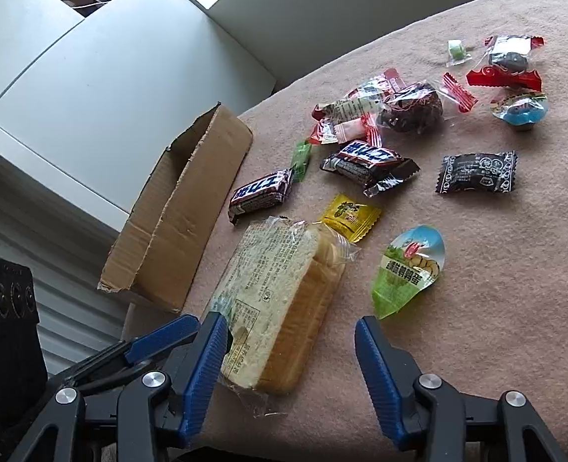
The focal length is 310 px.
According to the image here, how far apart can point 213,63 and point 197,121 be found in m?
0.402

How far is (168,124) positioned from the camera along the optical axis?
1.888 feet

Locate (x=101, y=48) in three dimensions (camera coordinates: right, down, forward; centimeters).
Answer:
(-37.5, -38.0, 46.7)

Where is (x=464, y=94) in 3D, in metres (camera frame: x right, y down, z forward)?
(0.124, -0.096, 0.171)

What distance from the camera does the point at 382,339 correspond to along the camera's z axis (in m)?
0.095

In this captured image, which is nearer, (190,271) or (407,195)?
(407,195)

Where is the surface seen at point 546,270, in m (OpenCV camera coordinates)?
(0.121, 0.017, 0.102)

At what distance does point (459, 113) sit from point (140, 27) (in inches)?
27.83

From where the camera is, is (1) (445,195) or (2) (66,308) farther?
(2) (66,308)

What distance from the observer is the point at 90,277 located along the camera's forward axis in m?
0.517

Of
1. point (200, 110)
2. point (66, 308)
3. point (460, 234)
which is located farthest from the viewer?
point (200, 110)

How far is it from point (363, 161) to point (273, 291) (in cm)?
10.3

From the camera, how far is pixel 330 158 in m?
0.241

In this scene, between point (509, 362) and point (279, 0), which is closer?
point (509, 362)

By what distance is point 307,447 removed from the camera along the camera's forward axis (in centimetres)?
14.1

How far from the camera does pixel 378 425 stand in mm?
121

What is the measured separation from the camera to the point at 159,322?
319 millimetres

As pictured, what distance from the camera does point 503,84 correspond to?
0.488 ft

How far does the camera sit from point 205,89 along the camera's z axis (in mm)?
667

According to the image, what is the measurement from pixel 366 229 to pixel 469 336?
0.308 ft

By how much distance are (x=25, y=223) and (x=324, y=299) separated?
573 millimetres

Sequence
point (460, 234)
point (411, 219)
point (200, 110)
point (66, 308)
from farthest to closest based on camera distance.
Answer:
1. point (200, 110)
2. point (66, 308)
3. point (411, 219)
4. point (460, 234)

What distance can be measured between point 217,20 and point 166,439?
3.137 feet
